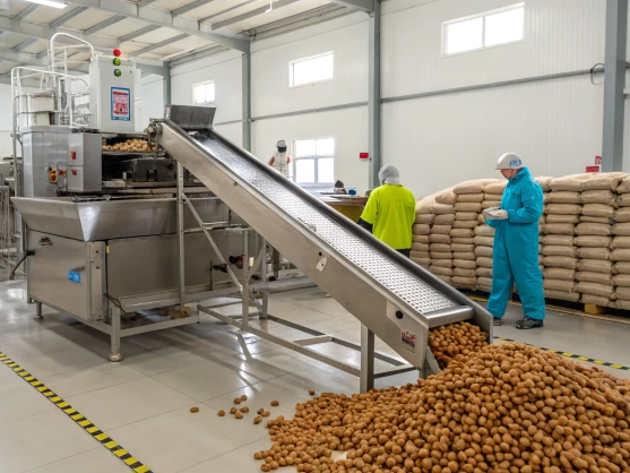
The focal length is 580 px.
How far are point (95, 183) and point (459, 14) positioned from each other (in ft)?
24.6

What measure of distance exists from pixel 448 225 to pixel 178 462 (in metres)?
4.86

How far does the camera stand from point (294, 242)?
11.8 feet

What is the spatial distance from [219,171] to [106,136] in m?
1.78

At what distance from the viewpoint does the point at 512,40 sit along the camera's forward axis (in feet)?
31.0

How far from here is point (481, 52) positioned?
32.2 ft

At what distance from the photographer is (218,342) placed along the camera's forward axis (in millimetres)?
5005

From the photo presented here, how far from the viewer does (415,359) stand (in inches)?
120

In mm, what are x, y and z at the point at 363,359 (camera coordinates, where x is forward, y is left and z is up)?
(3434, -286, -724)

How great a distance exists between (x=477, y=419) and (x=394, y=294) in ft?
2.65

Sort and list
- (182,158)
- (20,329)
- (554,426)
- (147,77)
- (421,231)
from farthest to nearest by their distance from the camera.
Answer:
(147,77)
(421,231)
(20,329)
(182,158)
(554,426)

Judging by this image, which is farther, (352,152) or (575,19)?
(352,152)

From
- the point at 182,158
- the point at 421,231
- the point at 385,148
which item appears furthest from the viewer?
the point at 385,148

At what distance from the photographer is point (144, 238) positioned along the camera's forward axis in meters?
4.77

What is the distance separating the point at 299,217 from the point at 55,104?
4853 millimetres

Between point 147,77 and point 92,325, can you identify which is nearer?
point 92,325

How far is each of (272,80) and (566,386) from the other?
12665 millimetres

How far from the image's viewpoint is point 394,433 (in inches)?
111

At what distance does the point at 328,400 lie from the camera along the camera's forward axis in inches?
137

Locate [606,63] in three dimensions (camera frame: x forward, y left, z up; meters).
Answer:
(8.15, -4.05, 2.40)

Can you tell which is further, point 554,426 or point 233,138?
point 233,138

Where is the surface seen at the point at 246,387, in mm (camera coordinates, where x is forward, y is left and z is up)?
(3890, 463, -1013)

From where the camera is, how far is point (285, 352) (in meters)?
4.70
